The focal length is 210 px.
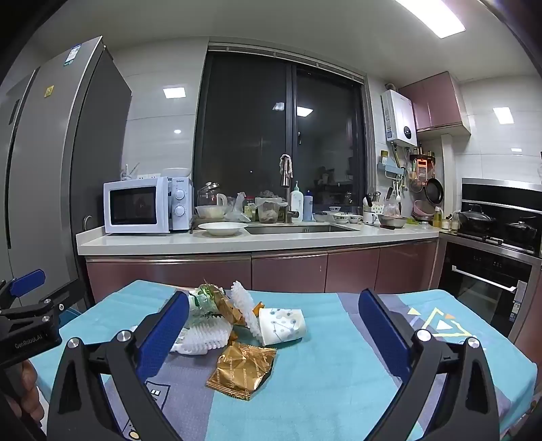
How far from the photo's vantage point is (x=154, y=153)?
1.102 meters

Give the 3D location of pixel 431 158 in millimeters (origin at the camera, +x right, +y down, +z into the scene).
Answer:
(1640, -783, 1581)

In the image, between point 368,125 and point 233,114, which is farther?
point 368,125

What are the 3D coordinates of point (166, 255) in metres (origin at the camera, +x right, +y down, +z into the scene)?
(-0.399, 0.078, 0.705)

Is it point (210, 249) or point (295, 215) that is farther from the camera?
point (295, 215)

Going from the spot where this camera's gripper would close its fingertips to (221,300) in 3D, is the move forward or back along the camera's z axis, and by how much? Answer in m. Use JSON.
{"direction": "forward", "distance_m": 0.182}

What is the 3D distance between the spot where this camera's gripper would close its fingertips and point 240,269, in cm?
68.1

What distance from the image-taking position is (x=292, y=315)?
34.9 cm

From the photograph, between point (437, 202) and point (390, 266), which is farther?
point (437, 202)

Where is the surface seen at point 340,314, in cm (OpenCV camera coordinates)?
(14.8, 17.5, 41.5)

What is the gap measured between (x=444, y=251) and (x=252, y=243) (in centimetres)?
140.6

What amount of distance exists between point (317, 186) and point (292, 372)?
155.6cm

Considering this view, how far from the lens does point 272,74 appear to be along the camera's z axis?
1.332 meters

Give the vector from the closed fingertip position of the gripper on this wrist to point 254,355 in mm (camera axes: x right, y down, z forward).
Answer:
(-28, 148, 150)

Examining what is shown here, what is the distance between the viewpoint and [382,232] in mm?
1082

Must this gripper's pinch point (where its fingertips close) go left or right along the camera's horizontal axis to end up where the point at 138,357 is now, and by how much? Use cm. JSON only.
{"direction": "left", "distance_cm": 5.3}

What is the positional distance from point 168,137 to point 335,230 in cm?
125.3

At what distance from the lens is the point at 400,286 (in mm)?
1145

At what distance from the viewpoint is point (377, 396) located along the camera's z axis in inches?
7.45

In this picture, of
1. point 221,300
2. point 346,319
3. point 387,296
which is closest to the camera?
point 221,300

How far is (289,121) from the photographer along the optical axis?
1448mm

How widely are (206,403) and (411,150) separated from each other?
2.396 meters

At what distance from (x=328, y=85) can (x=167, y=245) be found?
6.121 feet

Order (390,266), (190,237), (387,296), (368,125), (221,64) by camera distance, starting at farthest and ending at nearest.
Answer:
(368,125), (221,64), (390,266), (190,237), (387,296)

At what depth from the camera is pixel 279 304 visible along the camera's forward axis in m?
0.466

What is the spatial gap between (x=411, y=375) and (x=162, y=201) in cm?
92.4

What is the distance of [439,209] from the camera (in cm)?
146.7
